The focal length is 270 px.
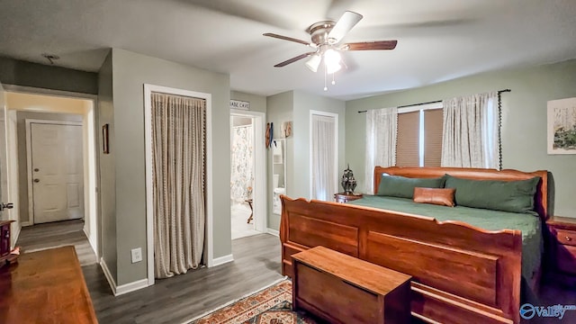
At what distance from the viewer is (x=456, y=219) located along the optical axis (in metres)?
2.66

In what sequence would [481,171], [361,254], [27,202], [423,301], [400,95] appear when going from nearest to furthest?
1. [423,301]
2. [361,254]
3. [481,171]
4. [400,95]
5. [27,202]

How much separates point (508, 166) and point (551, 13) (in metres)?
2.05

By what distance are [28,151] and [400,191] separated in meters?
6.84

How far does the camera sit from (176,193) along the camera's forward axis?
3.16 meters

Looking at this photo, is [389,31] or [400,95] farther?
[400,95]

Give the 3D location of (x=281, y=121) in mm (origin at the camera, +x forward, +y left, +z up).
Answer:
(4656, 114, 693)

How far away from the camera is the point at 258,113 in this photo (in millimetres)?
4805

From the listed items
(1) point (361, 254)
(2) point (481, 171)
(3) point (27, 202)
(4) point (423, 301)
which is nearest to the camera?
(4) point (423, 301)

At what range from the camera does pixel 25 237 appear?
4598 mm

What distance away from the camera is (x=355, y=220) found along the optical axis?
2.41 metres

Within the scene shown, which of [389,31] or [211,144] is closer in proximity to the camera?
[389,31]

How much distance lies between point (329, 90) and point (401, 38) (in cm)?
199

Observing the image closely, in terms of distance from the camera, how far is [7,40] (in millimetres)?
2430

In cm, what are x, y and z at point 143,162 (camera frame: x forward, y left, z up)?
(288, 151, 0)

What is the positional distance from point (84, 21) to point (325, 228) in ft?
8.63

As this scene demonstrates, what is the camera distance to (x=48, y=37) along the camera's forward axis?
2.37 metres

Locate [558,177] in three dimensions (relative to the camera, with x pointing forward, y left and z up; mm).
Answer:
(3111, -3060, -178)

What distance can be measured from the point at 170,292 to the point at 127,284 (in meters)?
0.45

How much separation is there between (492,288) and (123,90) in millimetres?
3444

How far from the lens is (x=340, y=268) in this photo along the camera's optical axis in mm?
2104

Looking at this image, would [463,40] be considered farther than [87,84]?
No

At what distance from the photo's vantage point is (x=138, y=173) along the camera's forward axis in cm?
285
